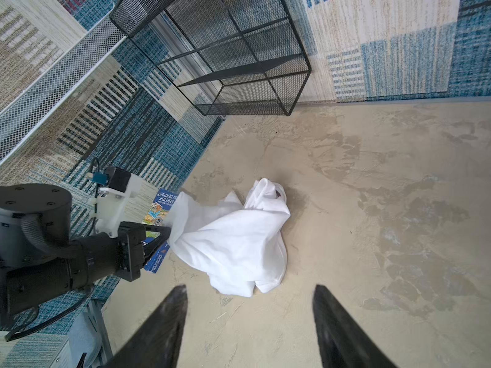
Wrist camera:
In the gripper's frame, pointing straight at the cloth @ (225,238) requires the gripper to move down.
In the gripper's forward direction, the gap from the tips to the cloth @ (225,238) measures 22.8 cm.
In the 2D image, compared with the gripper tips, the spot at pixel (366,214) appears higher.
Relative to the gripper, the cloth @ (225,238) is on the left.
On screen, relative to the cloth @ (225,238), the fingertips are lower.
